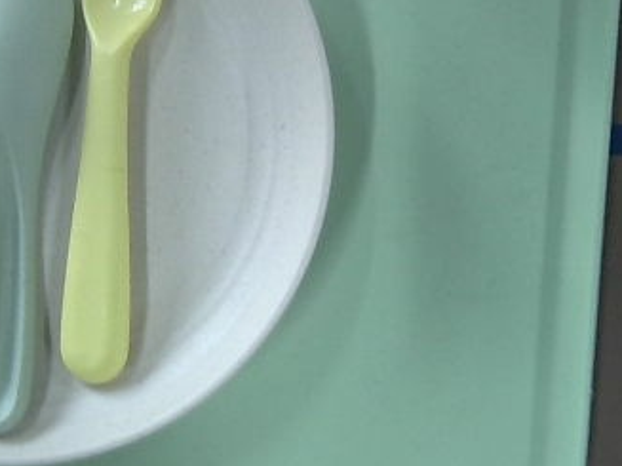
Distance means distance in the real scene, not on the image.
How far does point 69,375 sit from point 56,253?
4.0 centimetres

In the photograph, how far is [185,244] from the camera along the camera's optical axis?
28.5 cm

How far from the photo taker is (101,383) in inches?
11.15

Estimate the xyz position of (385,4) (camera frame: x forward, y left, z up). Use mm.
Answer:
(286, -24, 72)

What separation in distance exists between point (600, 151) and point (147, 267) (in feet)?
0.491

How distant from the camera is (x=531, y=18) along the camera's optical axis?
0.940 feet

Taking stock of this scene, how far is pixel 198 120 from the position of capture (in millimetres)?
283

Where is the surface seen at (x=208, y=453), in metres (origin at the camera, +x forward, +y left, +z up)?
(0.287, 0.034, -0.073)

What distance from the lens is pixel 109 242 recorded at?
0.901 feet

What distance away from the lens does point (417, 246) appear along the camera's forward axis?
0.941 feet

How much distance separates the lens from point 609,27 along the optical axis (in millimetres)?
285

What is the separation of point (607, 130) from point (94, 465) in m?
0.199

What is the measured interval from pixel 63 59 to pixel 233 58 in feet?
0.170

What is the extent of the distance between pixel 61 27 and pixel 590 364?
0.196 m

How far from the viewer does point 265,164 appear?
279mm

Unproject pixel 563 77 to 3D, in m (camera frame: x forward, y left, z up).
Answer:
(0.286, -0.081, 0.050)

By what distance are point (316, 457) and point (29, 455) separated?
91 mm

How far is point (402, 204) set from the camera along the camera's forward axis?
287 millimetres
